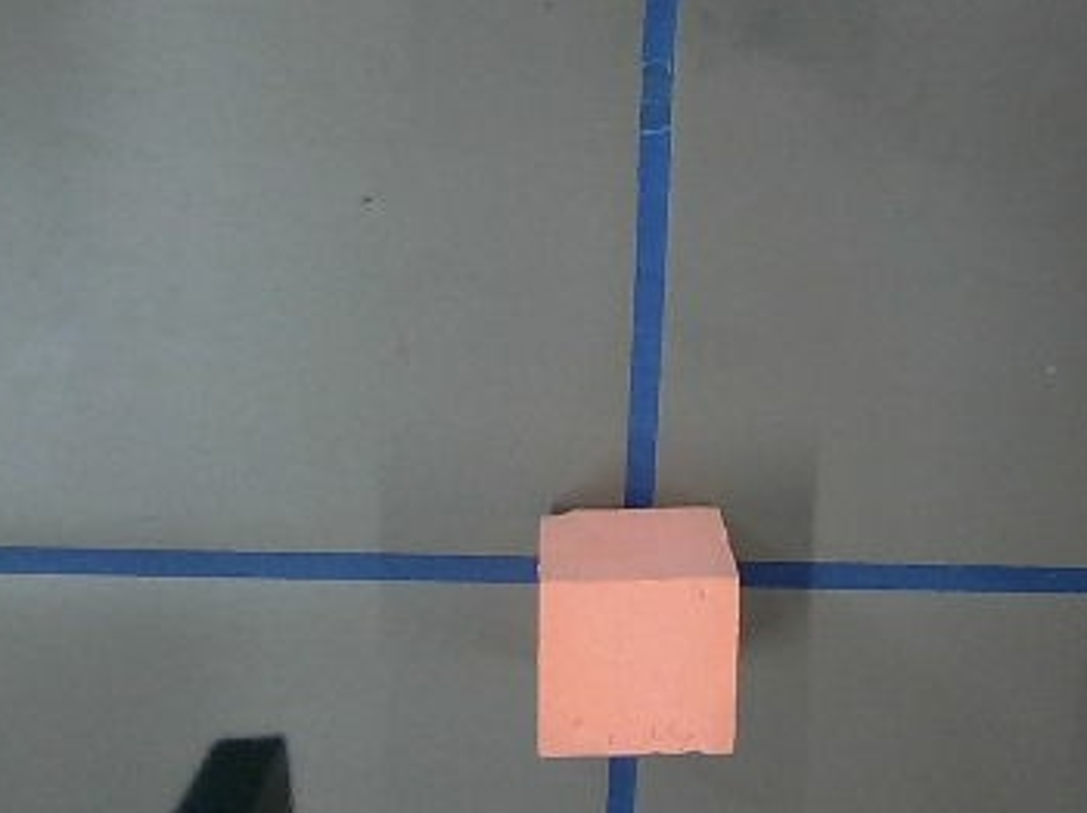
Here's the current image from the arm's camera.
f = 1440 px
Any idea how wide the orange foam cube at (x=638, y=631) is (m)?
0.061
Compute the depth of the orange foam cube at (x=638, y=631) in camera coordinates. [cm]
43.7
